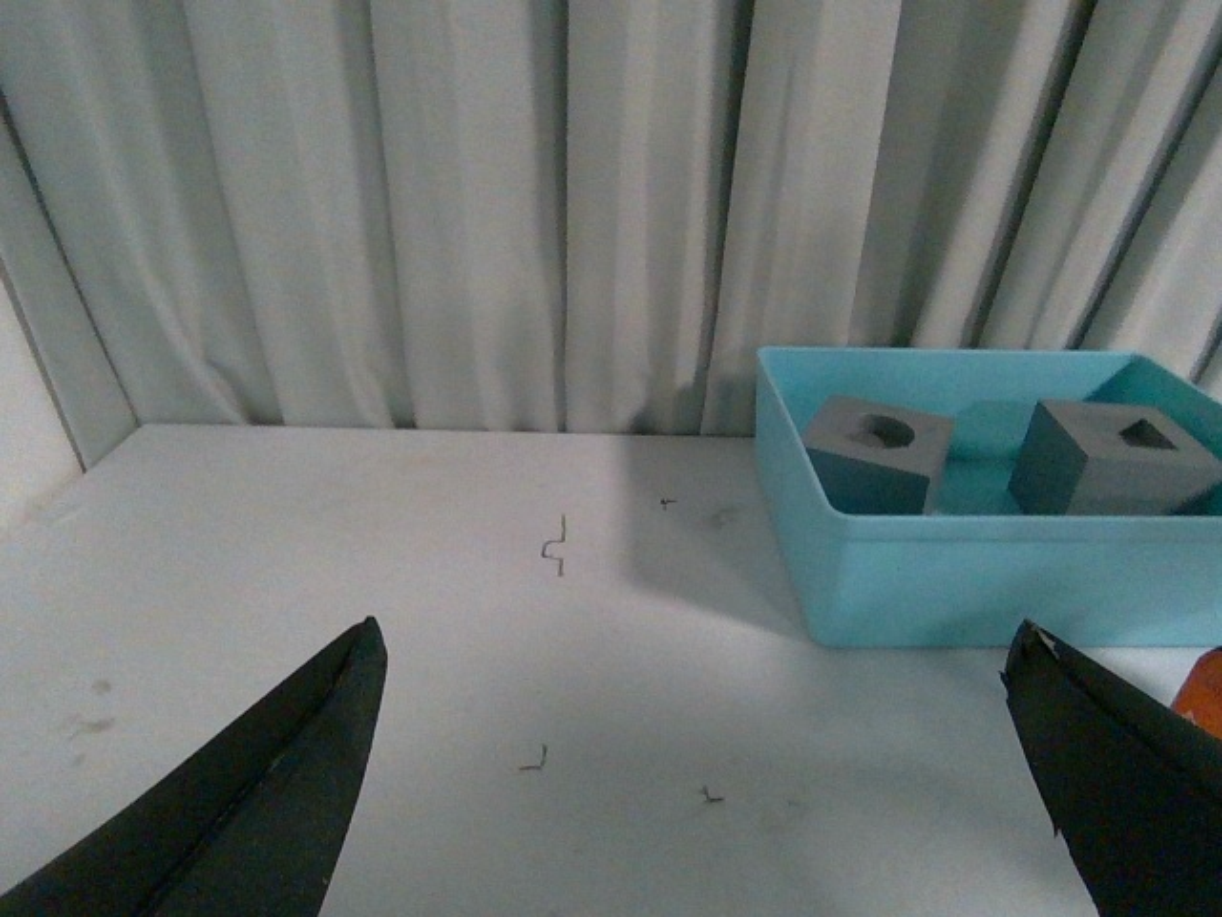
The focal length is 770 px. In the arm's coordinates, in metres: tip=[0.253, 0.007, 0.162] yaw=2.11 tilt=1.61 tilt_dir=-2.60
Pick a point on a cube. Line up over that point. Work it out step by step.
Cube: pixel (875, 453)
Spot straight below the gripper: below the picture
Offset right in the picture: about 0.169 m
Offset up in the picture: about 0.359 m
Picture right, in the arm's axes = (cos(yaw), sin(yaw)) = (cos(2.11), sin(2.11)) = (-0.513, 0.858)
Picture up, in the arm's axes = (-sin(yaw), cos(yaw)) = (-0.858, -0.513)
Move = offset right * picture right + offset up * picture up = 0.169 * (-0.513, 0.858) + 0.359 * (-0.858, -0.513) = (-0.395, -0.039) m
Goal = tip + move = (0.253, 0.007) + (-0.395, -0.039) = (-0.142, -0.032) m
Distance to move = sqrt((-0.395)^2 + (-0.039)^2) = 0.397 m
Lined up already (within 0.02 m)? 0.397 >= 0.02, so no
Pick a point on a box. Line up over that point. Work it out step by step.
Box: pixel (951, 577)
Spot straight below the gripper: below the picture
Offset right in the picture: about 0.188 m
Offset up in the picture: about 0.263 m
Picture right, in the arm's axes = (cos(yaw), sin(yaw)) = (cos(2.11), sin(2.11)) = (-0.513, 0.858)
Picture up, in the arm's axes = (-sin(yaw), cos(yaw)) = (-0.858, -0.513)
Move = offset right * picture right + offset up * picture up = 0.188 * (-0.513, 0.858) + 0.263 * (-0.858, -0.513) = (-0.322, 0.026) m
Goal = tip + move = (0.253, 0.007) + (-0.322, 0.026) = (-0.069, 0.033) m
Distance to move = sqrt((-0.322)^2 + 0.026^2) = 0.323 m
Lined up already (within 0.02 m)? 0.323 >= 0.02, so no
